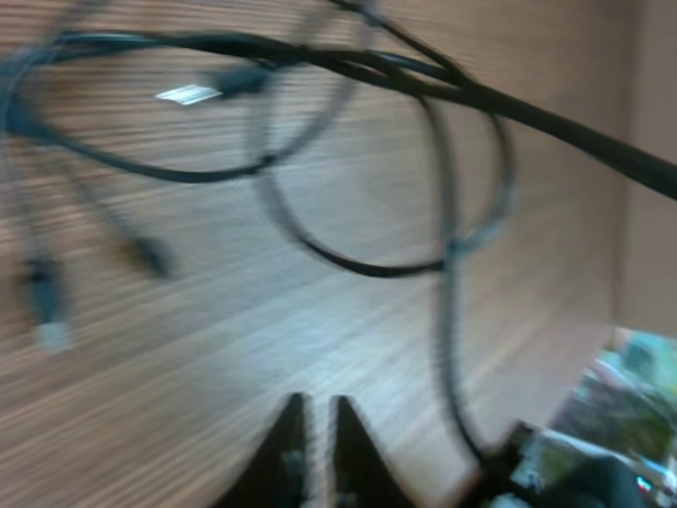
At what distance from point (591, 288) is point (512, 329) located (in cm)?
25.5

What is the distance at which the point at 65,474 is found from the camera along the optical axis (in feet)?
0.547

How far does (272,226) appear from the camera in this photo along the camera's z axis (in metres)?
0.224

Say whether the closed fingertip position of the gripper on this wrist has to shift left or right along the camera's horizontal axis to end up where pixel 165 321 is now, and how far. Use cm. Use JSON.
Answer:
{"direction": "left", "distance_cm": 6.8}

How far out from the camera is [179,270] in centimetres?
19.0

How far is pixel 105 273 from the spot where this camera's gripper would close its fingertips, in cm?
11.4

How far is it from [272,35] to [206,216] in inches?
3.51

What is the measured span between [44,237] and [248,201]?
85 mm

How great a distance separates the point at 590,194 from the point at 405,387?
0.403 meters

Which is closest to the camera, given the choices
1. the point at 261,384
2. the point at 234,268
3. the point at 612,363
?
the point at 234,268

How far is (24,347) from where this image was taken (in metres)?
0.152

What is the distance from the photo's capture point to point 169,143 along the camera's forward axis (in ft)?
0.592

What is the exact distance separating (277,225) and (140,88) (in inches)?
3.38

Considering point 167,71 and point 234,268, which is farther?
point 234,268

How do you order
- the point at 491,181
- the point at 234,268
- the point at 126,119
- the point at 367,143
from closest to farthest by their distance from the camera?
the point at 126,119
the point at 234,268
the point at 367,143
the point at 491,181

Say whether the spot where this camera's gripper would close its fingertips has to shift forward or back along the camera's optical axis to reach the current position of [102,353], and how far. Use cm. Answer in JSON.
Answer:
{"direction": "forward", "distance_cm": 7.6}

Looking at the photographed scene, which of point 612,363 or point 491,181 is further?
point 612,363

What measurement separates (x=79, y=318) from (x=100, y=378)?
0.026 metres

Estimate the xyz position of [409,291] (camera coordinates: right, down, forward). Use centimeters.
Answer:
(4.9, 2.6, 31.6)

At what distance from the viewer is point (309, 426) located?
261mm

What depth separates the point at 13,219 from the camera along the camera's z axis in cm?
14.5

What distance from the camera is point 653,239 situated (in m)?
0.705

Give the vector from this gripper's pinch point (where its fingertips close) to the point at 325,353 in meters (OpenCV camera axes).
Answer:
(-0.004, 0.023, 0.167)

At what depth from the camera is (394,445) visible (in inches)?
12.92

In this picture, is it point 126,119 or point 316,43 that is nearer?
point 126,119

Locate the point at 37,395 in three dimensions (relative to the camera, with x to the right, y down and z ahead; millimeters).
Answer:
(-106, 50, 157)

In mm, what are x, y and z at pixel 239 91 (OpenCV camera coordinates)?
(-44, -72, 200)
